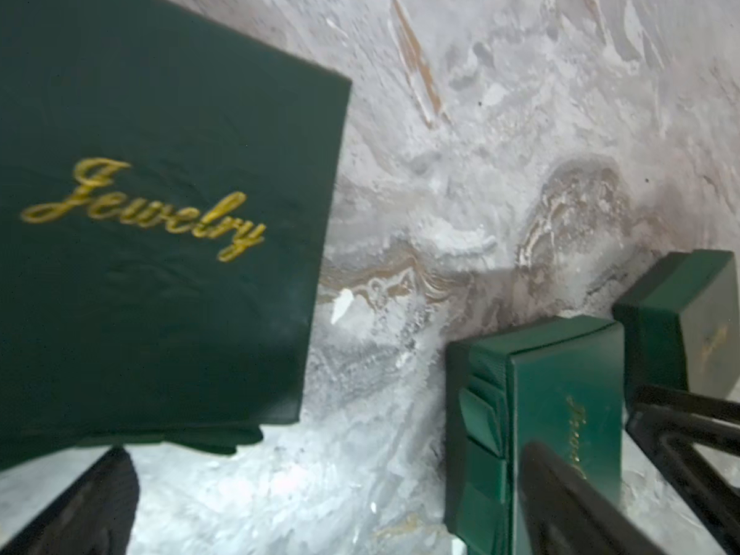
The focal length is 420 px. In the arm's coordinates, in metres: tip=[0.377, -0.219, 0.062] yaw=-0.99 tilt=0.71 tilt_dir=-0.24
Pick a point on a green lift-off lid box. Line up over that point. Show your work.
Green lift-off lid box: at (536, 377)
Where the gripper would land: (250, 393)
Offset right in the picture ≈ 0.099 m
Offset up in the picture ≈ -0.003 m
Picture right, in the arm's axes = (cos(yaw), sin(yaw)) = (cos(-0.99), sin(-0.99)) = (0.549, -0.836)
Picture up, in the arm's axes = (-sin(yaw), cos(yaw)) = (0.836, 0.549)
Move = offset right * picture right + offset up * picture up = 0.099 * (0.549, -0.836) + (-0.003) * (0.836, 0.549) = (0.052, -0.084) m
Goal = tip + move = (0.377, -0.219) + (0.052, -0.084) = (0.429, -0.303) m
Length of the move = sqrt(0.052^2 + (-0.084)^2) = 0.099 m
Lined up before moving (within 0.02 m)? 0.099 >= 0.02, so no
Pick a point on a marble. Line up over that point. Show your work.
Marble: at (561, 10)
Where the gripper would land: (250, 393)
Offset right in the picture ≈ 0.166 m
Offset up in the picture ≈ 0.154 m
Picture right, in the arm's axes = (cos(yaw), sin(yaw)) = (cos(-0.99), sin(-0.99)) = (0.549, -0.836)
Picture up, in the arm's axes = (-sin(yaw), cos(yaw)) = (0.836, 0.549)
Move = offset right * picture right + offset up * picture up = 0.166 * (0.549, -0.836) + 0.154 * (0.836, 0.549) = (0.220, -0.054) m
Goal = tip + move = (0.377, -0.219) + (0.220, -0.054) = (0.597, -0.273) m
Length of the move = sqrt(0.220^2 + (-0.054)^2) = 0.227 m
Lined up before moving (within 0.02 m)? 0.227 >= 0.02, so no
